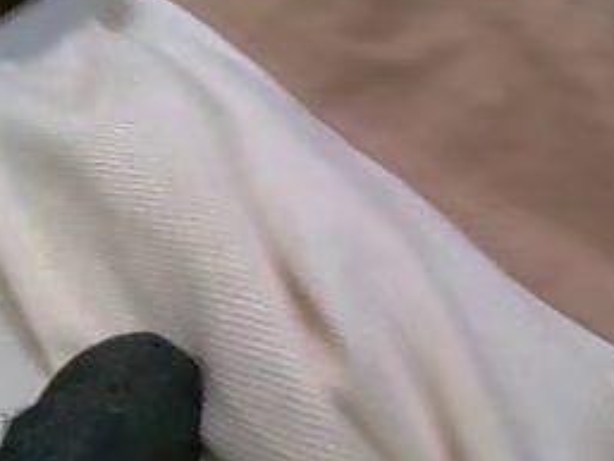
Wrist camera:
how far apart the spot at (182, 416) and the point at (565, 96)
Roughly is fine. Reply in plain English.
They're about 8 cm apart.

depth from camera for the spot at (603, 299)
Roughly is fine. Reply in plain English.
Around 12 cm.

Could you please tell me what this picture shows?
It shows a blurry close-up of a white ribbed fabric with soft folds, next to a brownish surface, with a dark rounded shape at the lower left.

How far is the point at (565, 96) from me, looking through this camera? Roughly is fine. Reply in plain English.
14 cm, roughly.

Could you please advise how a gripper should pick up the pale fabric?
Gently pinch one of its raised folds and lift slowly so that it doesn't slip or snag.

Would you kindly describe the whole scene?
A white or cream cloth with fine ribbing and loose folds fills most of the view. A plain brownish area lies behind it at the upper right, and a dark rounded shape, probably a gripper fingertip, pokes in at the lower left. The image is soft and blurry.

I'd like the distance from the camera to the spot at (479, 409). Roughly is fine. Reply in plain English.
Its depth is about 9 cm.

